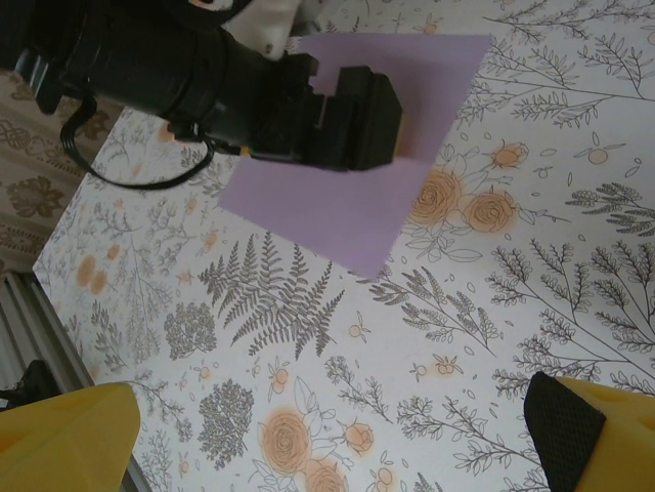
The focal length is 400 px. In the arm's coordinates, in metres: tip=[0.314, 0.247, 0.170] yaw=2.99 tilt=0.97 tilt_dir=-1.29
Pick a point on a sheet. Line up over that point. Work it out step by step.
Sheet: at (338, 215)
Spot straight below the gripper: (483, 407)
Gap right in the image ≈ -0.085 m
Gap up in the image ≈ 0.140 m
Image right, in the arm's axes = (cos(yaw), sin(yaw)) = (cos(2.99), sin(2.99)) = (-0.989, 0.151)
Image up, in the arm's axes = (-sin(yaw), cos(yaw)) = (-0.151, -0.989)
Move = gap right × image right + gap up × image up = -0.085 × (-0.989, 0.151) + 0.140 × (-0.151, -0.989) = (0.063, -0.151) m
Target = tip + move = (0.314, 0.247) + (0.063, -0.151) = (0.377, 0.096) m
Length of the move = √(0.063² + (-0.151)²) = 0.164 m
Already lined up (within 0.02 m)? 0.164 ≥ 0.02, so no
